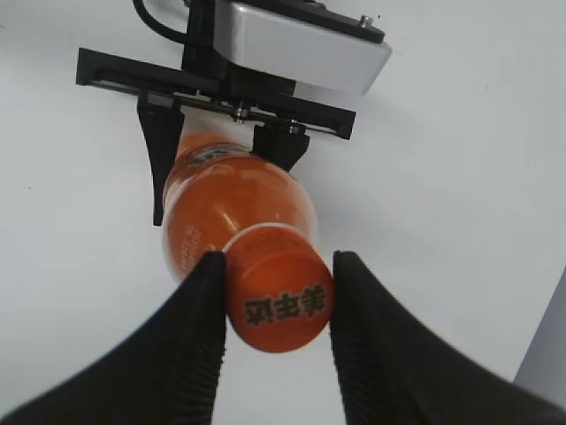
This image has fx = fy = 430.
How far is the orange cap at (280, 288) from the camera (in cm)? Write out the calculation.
True size ≈ 3.3 cm
Opposite edges: (279, 225), (281, 351)
Size in the image = √((281 − 279)² + (351 − 225)²) = 126 px
Distance from the camera = focal length × true size ÷ size in the image = 430 × 3.3 ÷ 126 = 11.3 cm
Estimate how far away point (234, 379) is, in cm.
37.4
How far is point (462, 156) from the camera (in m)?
0.388
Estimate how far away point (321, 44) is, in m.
0.172
